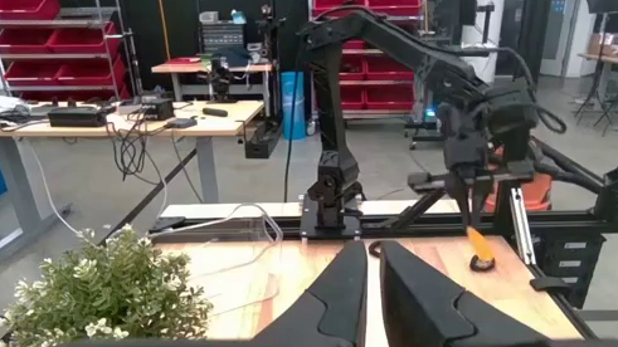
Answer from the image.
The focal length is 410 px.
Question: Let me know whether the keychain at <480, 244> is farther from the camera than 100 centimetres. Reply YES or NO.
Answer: NO

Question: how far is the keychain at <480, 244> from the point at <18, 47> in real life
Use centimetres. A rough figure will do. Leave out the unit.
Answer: 533

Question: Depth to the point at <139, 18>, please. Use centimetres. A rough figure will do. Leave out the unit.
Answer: 459

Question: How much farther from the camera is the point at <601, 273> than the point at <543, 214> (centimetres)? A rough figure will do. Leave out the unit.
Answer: 120

